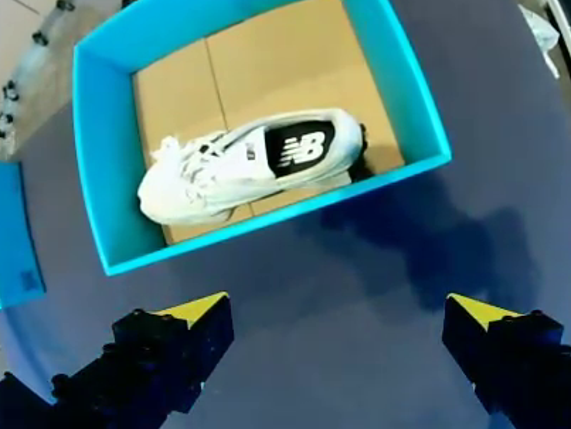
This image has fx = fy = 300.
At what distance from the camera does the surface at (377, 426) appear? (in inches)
15.7 in.
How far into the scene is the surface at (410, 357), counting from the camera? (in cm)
38.2 cm.
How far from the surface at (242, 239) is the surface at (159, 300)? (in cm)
18.4 cm.
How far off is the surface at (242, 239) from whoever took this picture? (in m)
0.405 m.
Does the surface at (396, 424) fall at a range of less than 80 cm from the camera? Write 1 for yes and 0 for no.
1
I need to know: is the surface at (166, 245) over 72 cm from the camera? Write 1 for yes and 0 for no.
0
